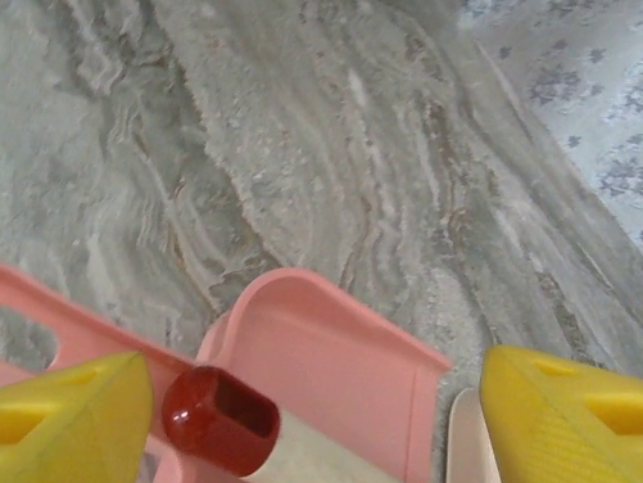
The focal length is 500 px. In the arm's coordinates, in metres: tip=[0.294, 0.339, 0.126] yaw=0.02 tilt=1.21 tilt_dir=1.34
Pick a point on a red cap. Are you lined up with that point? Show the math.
Red cap: pixel (220, 420)
Where the gripper would land if lowered vertically: (187, 441)
Offset right in the picture ≈ 0.006 m
Offset up in the picture ≈ 0.005 m
Picture right, in the arm's axes = (cos(yaw), sin(yaw)) = (cos(0.02), sin(0.02)) = (1.000, 0.020)
Picture up, in the arm's axes = (-sin(yaw), cos(yaw)) = (-0.020, 1.000)
Move = offset right · picture right + offset up · picture up = 0.006 · (1.000, 0.020) + 0.005 · (-0.020, 1.000) = (0.006, 0.005) m
New position = tip + move = (0.294, 0.339) + (0.006, 0.005) = (0.300, 0.344) m
Length of the move = √(0.006² + 0.005²) = 0.008 m
Lined up (within 0.02 m)? 0.008 < 0.02, so yes
